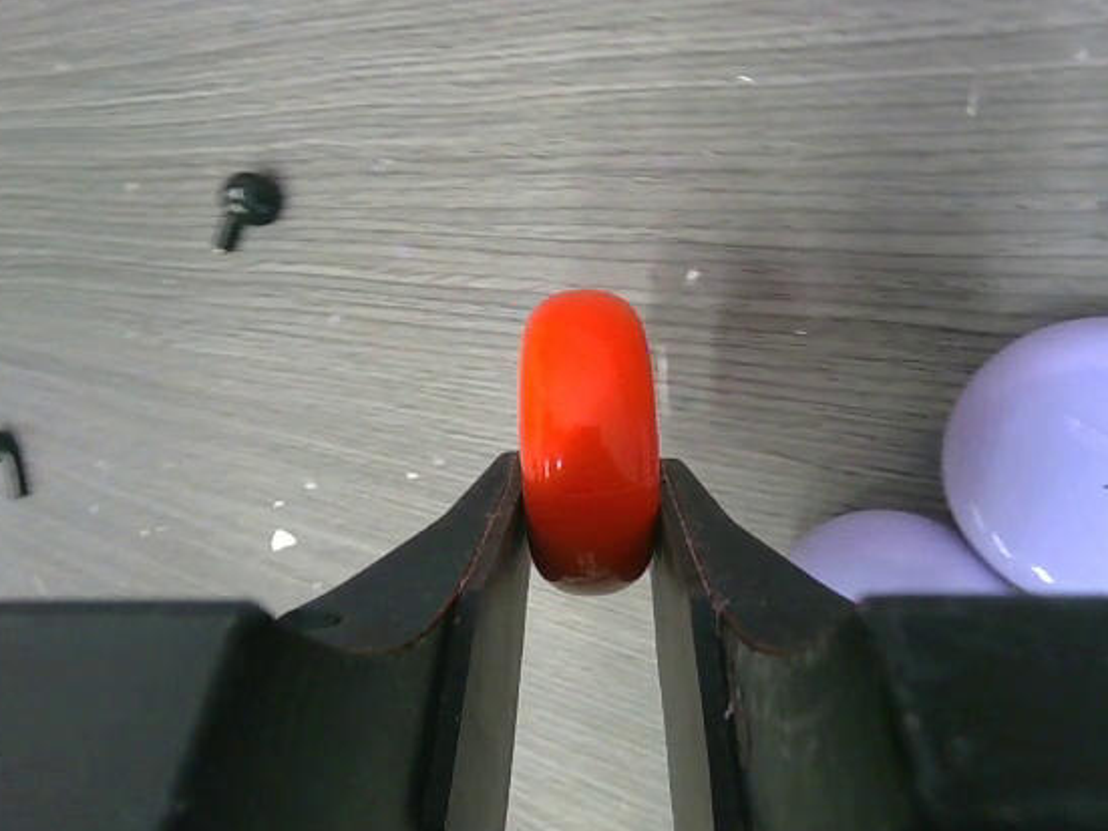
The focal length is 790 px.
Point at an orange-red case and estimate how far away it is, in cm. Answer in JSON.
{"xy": [590, 391], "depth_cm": 11.2}
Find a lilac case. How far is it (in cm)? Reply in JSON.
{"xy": [1100, 455], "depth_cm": 12.0}
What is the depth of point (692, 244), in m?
0.170
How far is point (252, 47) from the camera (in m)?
0.227
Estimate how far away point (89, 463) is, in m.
0.314
